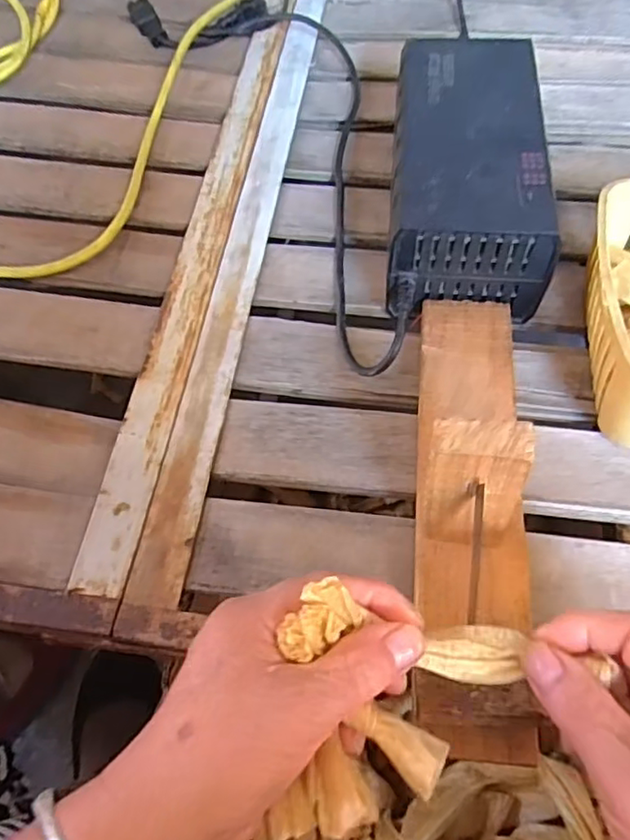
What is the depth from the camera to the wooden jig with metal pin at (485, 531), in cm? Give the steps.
Edges: (476, 302), (476, 761)
Physical span across the view ≈ 24.1 cm
Apparent span = 761 − 302 = 459 px
Focal length ≈ 620 px
Depth = focal length × physical span / apparent span = 620 × 24.1 / 459 = 32.6 cm
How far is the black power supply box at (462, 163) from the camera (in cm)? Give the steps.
Edges: (528, 39), (516, 323)
Physical span across the view ≈ 20.9 cm
Apparent span = √((528 − 516)² + (323 − 39)²) = 284 px
Depth = focal length × physical span / apparent span = 620 × 20.9 / 284 = 45.6 cm
